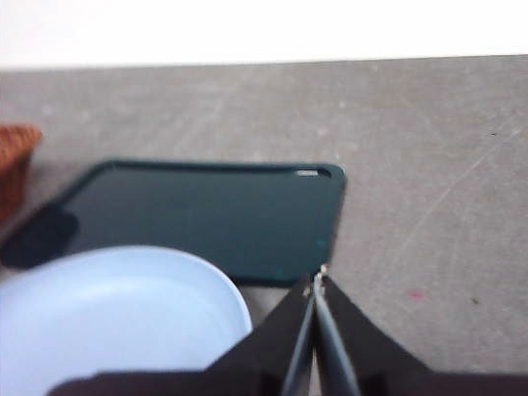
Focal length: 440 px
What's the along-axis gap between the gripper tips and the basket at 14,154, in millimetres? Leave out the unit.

262

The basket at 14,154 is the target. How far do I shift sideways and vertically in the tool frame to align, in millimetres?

left 256; down 28

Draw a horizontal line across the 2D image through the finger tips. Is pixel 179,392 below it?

yes

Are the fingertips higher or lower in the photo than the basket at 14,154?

lower

